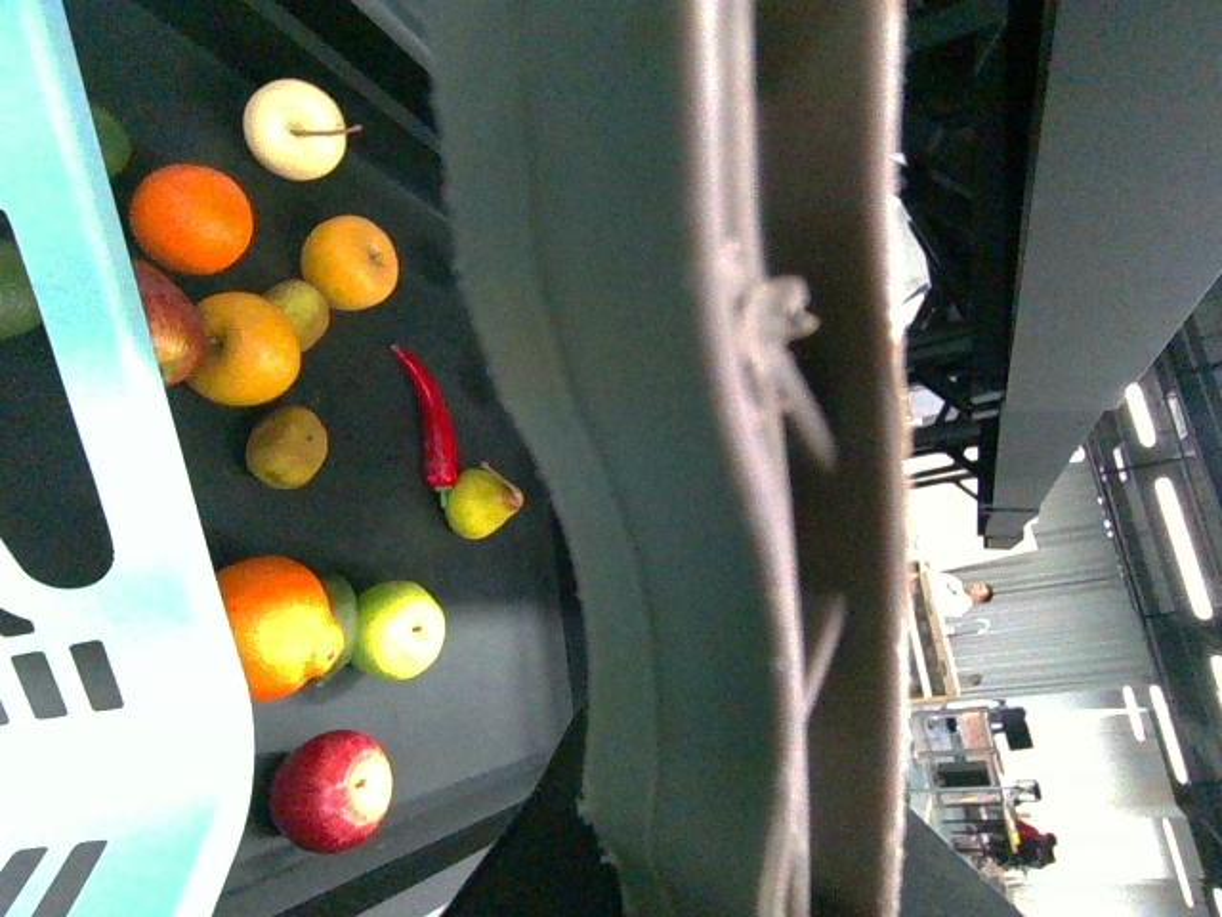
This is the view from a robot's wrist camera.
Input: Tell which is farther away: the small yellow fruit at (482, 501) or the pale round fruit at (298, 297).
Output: the small yellow fruit
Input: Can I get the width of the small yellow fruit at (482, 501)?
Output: 7.1 cm
